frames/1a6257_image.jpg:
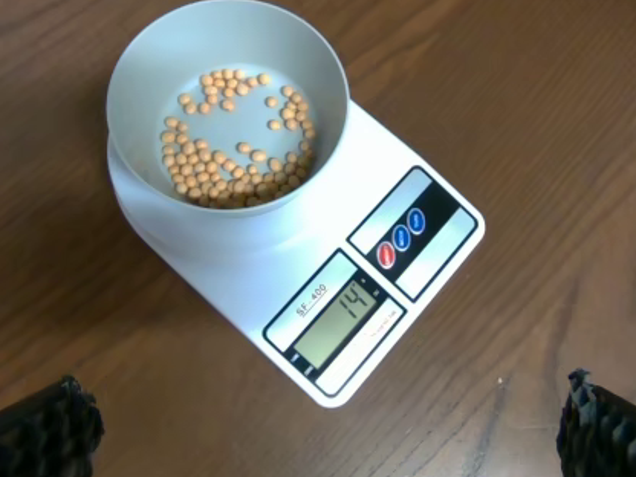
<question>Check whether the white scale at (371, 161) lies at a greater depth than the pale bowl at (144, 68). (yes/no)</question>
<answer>Yes.</answer>
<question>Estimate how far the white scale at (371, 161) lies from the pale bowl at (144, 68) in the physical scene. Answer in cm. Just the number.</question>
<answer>14.0</answer>
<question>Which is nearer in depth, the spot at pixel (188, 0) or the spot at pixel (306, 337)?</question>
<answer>spot at pixel (306, 337)</answer>
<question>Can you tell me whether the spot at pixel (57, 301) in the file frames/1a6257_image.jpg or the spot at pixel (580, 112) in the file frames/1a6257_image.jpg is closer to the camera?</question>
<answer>spot at pixel (57, 301) in the file frames/1a6257_image.jpg</answer>
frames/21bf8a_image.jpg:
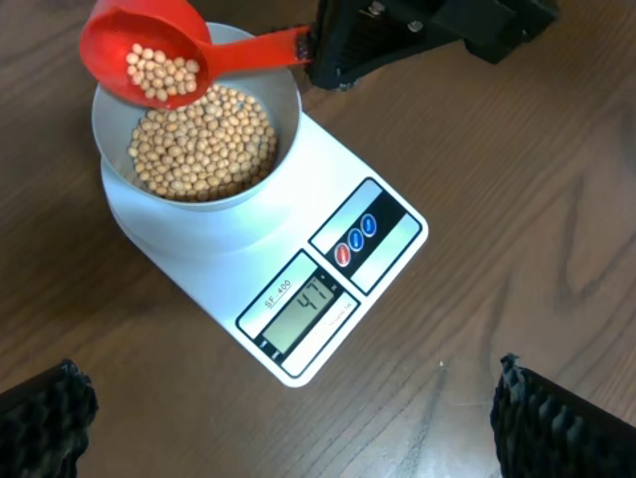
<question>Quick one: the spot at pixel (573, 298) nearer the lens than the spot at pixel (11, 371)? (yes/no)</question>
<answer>No.</answer>
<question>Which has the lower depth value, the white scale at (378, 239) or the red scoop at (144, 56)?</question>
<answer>red scoop</answer>
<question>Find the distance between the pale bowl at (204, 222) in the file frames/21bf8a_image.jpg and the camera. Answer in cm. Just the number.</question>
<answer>27.4</answer>
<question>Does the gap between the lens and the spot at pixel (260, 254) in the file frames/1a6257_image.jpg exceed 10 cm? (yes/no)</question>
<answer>Yes.</answer>
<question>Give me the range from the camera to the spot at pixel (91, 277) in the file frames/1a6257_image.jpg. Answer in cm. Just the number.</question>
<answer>30.5</answer>
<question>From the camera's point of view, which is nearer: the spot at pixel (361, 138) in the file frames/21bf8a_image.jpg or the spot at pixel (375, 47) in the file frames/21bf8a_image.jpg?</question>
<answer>spot at pixel (375, 47) in the file frames/21bf8a_image.jpg</answer>
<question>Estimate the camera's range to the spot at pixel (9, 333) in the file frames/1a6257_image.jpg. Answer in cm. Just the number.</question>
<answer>29.4</answer>
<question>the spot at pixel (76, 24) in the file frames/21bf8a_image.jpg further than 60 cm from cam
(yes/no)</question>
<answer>No.</answer>
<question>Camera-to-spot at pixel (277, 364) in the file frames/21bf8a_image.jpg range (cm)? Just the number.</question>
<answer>27.6</answer>
